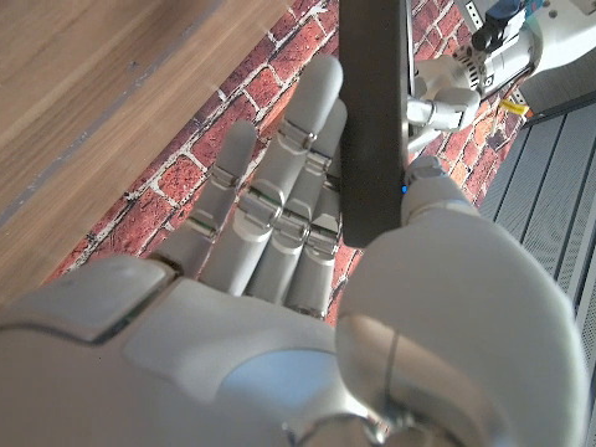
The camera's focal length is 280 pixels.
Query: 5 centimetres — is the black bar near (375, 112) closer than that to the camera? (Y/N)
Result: N
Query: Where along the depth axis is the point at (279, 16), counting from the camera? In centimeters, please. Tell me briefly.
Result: Looks like 67 centimetres.
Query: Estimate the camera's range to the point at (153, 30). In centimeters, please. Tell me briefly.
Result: I'd estimate 27 centimetres.
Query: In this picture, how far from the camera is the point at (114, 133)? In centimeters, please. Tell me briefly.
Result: 34 centimetres or so.
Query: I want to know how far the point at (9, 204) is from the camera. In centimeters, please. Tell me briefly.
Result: Its depth is about 25 centimetres.
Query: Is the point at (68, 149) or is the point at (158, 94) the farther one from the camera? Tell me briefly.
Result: My answer is the point at (158, 94).
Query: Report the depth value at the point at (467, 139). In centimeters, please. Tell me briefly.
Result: About 96 centimetres.
